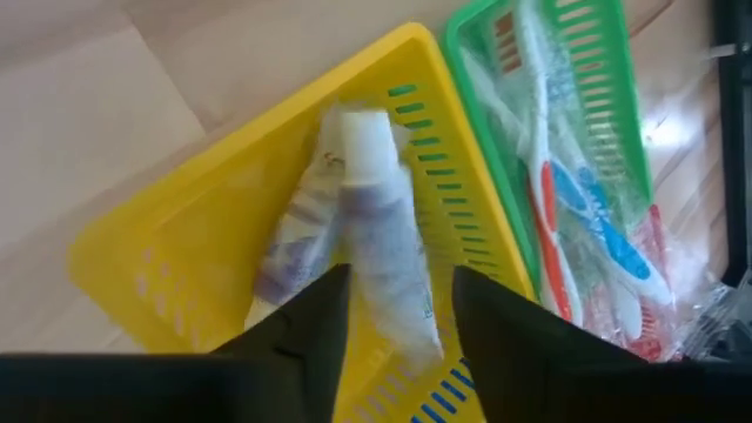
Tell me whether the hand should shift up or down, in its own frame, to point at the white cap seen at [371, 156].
up

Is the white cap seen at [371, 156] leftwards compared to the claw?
Yes

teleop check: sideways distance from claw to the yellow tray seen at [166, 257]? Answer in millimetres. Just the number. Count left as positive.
+83

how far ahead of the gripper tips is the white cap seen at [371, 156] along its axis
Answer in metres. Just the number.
0.033

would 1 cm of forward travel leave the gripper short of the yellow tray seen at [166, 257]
Yes

